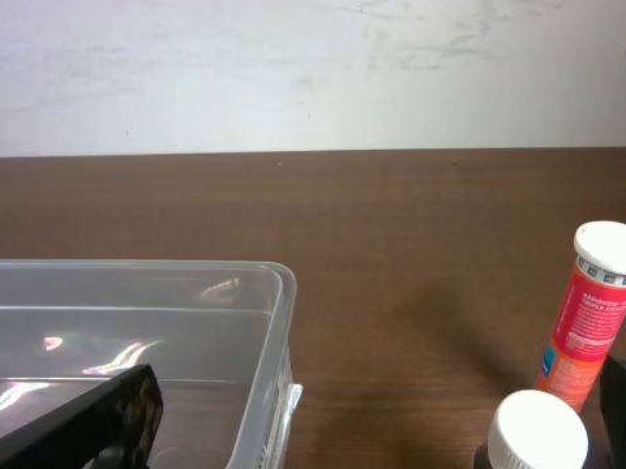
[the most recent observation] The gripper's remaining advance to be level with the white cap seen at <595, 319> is 84 millimetres.
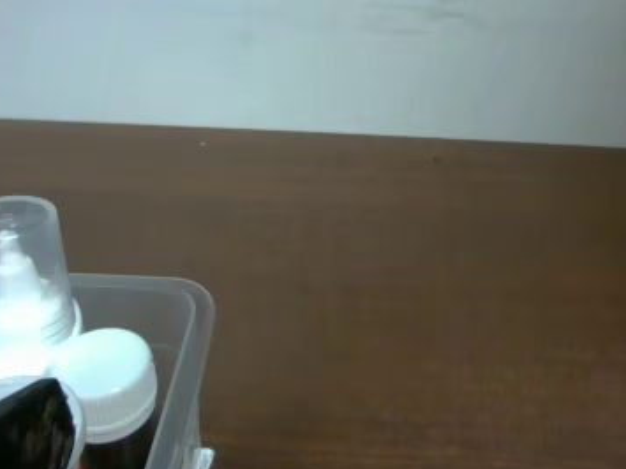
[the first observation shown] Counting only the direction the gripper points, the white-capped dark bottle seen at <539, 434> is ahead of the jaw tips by 25 millimetres.
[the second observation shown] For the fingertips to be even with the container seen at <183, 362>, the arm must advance 81 millimetres.
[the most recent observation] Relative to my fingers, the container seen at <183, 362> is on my left.
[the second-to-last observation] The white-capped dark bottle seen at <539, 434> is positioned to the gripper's right.
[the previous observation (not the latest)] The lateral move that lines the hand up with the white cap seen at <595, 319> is 103 millimetres right.
